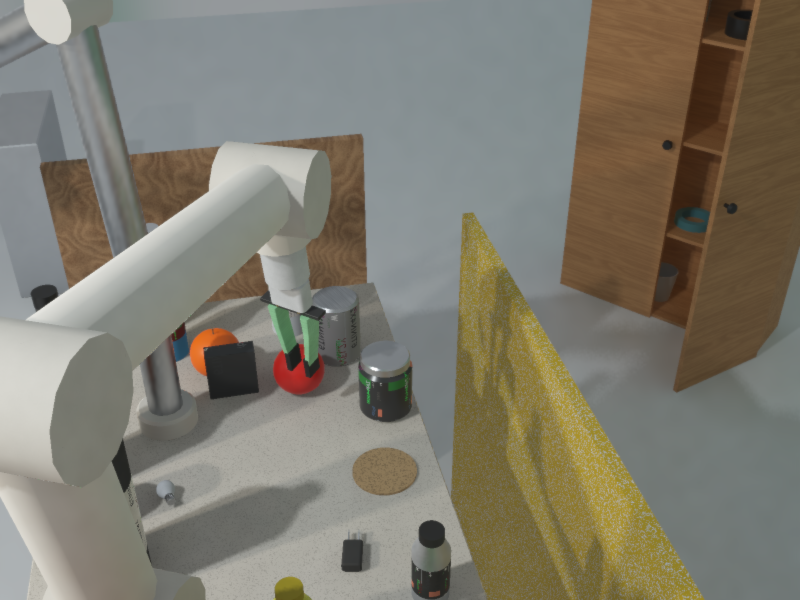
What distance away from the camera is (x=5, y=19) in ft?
3.479

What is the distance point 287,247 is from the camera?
3.660ft

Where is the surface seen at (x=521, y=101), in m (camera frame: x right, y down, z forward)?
(0.563, -0.920, 4.250)

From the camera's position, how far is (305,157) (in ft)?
3.481

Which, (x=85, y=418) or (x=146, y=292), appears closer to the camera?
(x=85, y=418)

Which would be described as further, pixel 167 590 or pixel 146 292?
pixel 167 590

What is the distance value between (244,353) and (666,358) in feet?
5.298

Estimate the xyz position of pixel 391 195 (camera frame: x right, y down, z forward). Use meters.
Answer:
(-0.032, -0.396, 3.470)

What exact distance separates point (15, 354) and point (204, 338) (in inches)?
31.54

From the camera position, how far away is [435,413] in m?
2.430

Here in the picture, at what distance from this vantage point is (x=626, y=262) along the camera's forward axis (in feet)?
9.033

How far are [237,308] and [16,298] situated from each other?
5.234 feet

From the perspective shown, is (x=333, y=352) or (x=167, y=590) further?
(x=333, y=352)

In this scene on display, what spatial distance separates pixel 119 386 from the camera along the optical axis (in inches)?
26.11

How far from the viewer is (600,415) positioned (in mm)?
2422

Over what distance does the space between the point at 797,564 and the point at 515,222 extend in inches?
63.37

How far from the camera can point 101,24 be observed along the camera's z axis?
1.043 metres
